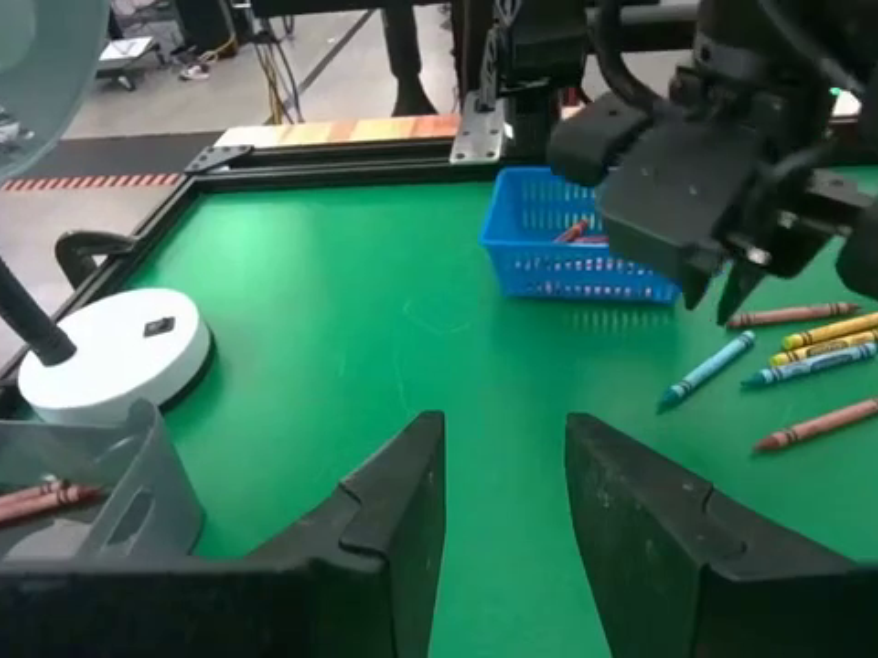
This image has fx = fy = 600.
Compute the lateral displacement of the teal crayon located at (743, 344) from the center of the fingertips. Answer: 6.9 in right.
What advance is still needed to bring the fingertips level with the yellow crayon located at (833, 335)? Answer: 10.2 in.
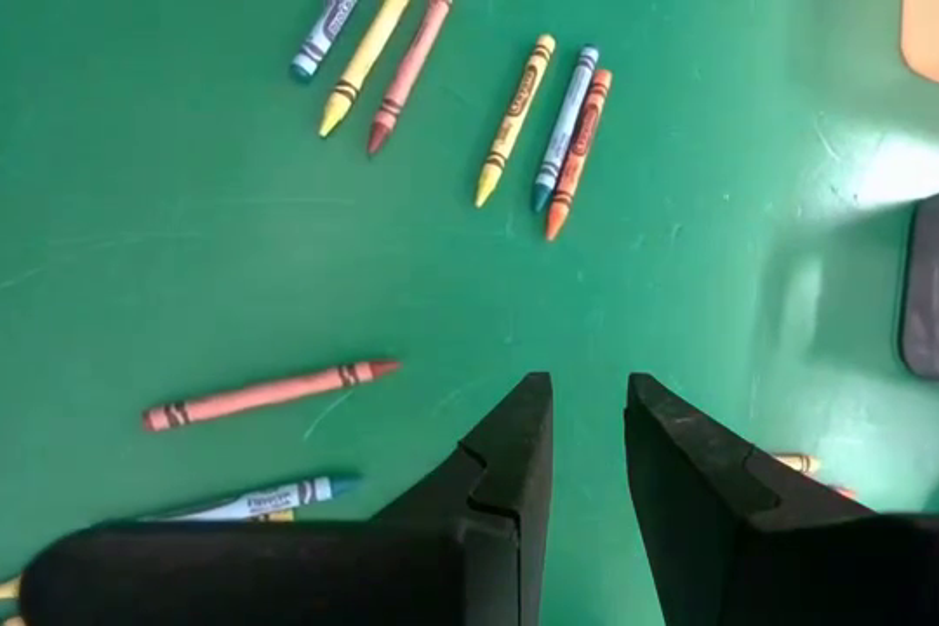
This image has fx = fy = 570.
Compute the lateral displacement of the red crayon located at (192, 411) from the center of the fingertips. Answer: 5.5 in left.
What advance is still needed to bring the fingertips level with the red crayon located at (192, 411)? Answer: 3.2 in.
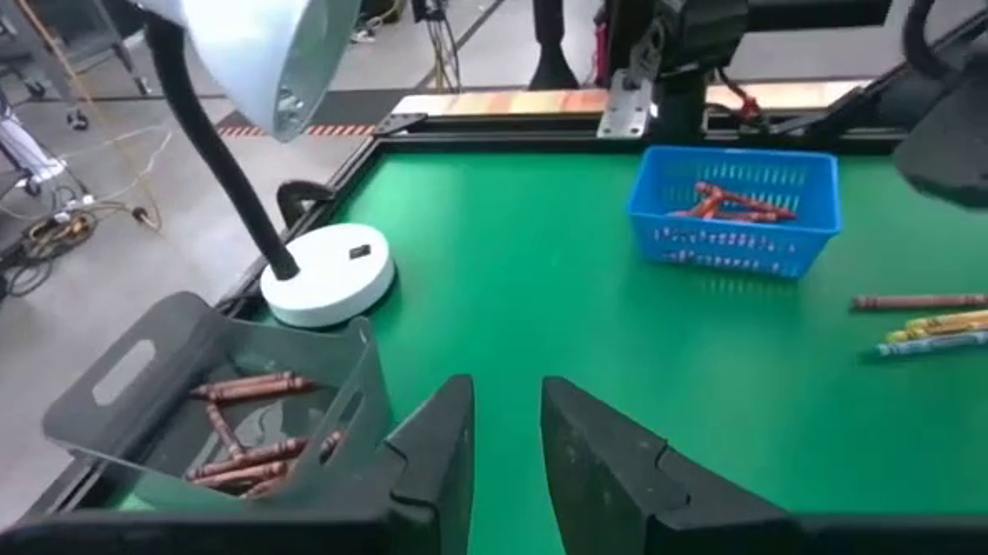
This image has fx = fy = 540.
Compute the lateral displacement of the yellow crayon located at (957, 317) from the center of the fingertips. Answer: 13.0 in right.
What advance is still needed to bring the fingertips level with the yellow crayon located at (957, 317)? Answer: 9.7 in.
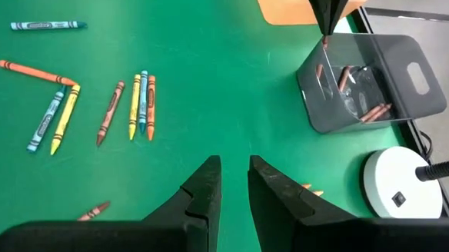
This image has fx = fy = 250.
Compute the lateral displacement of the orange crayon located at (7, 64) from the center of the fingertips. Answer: 10.6 in left.
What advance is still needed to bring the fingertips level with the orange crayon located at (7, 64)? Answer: 8.5 in.
